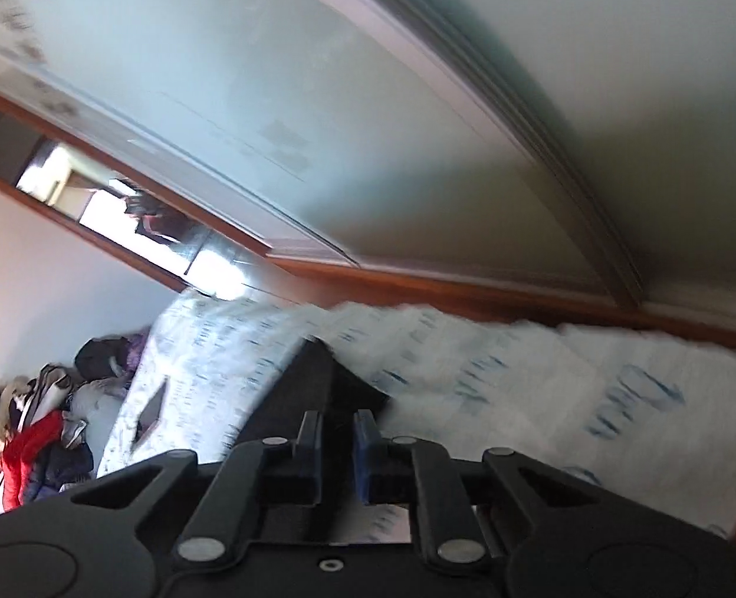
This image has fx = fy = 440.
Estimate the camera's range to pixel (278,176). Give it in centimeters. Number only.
82.7

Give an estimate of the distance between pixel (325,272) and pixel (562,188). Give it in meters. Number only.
1.116

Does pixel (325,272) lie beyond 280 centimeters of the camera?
No.

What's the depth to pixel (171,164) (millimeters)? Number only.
1134

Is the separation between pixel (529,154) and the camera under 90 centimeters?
Yes.

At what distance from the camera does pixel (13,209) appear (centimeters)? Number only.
204.8

